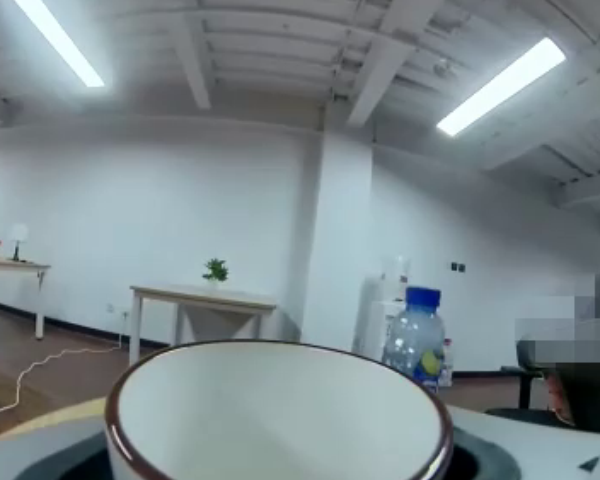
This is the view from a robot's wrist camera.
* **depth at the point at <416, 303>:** 26.9 cm
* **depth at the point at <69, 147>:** 238.1 cm
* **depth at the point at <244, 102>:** 264.4 cm
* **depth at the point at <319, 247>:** 245.2 cm
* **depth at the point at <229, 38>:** 196.1 cm
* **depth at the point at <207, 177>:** 256.1 cm
